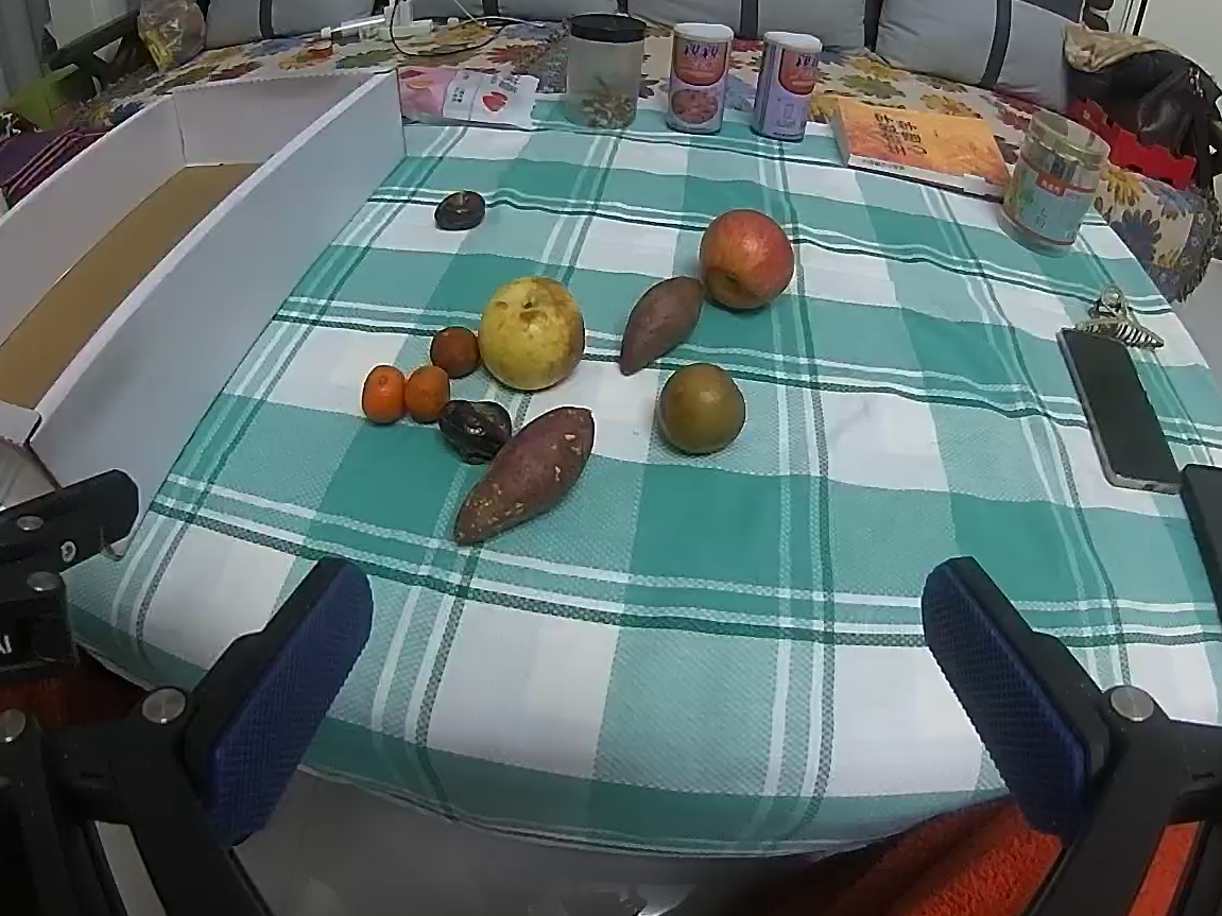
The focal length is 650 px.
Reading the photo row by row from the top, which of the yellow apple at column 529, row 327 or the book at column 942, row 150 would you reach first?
the book
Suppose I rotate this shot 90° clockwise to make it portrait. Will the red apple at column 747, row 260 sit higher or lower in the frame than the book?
higher
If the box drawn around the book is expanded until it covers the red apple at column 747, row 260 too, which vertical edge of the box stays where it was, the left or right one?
right
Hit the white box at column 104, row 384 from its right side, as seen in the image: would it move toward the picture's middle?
no
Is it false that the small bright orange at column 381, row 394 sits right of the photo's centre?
yes
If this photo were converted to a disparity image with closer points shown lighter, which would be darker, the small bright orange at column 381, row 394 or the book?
the book
